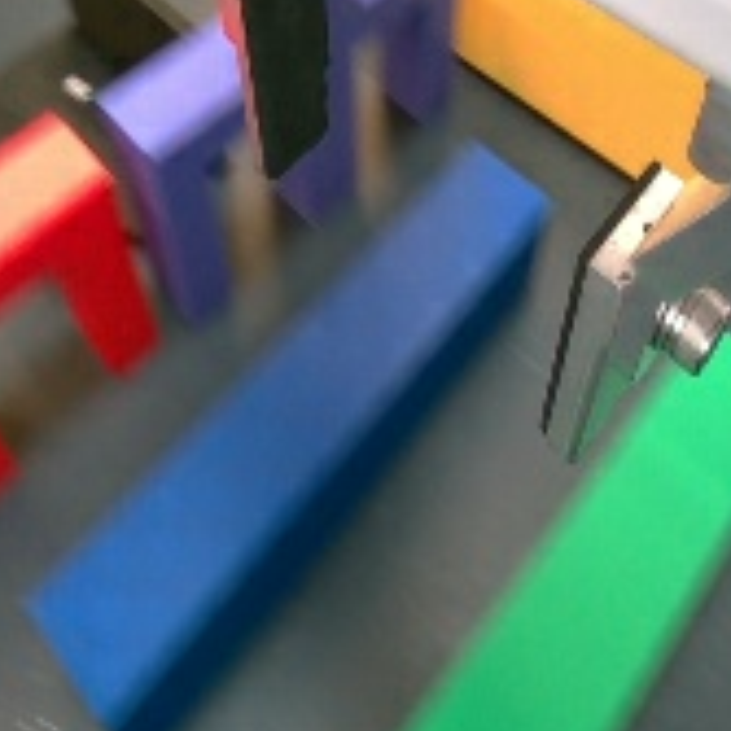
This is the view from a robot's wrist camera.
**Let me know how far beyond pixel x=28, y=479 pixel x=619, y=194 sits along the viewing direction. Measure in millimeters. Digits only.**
63

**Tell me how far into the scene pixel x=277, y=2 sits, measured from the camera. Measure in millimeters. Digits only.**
133

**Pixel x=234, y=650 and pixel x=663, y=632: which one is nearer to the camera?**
pixel x=663, y=632

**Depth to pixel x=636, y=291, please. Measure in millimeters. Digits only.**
111

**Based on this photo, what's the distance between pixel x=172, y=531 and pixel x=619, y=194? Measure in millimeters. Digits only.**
227

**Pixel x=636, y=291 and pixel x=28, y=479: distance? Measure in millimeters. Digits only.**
219

